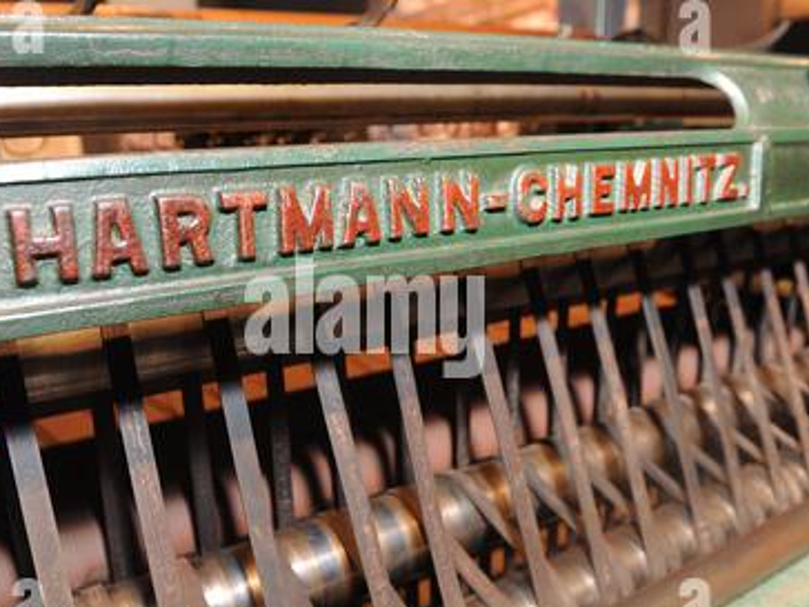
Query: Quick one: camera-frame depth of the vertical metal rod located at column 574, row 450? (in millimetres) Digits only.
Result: 658
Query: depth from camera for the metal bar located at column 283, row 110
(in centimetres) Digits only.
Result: 68.2
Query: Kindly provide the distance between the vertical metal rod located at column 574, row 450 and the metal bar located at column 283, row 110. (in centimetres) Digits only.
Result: 27.8
